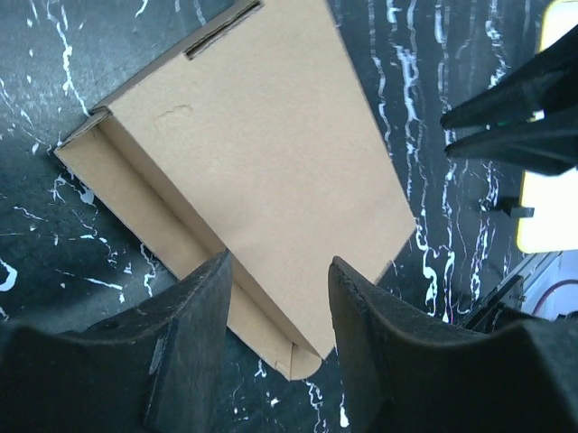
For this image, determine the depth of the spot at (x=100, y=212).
The distance from the camera to the spot at (x=100, y=212) is 169mm.
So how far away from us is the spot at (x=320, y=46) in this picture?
From where the picture was taken, the spot at (x=320, y=46) is about 193mm away.
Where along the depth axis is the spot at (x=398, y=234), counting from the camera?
From the lens, the spot at (x=398, y=234) is about 271mm away.
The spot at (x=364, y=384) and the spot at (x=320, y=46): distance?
The Euclidean distance from the spot at (x=364, y=384) to the spot at (x=320, y=46) measures 173mm.
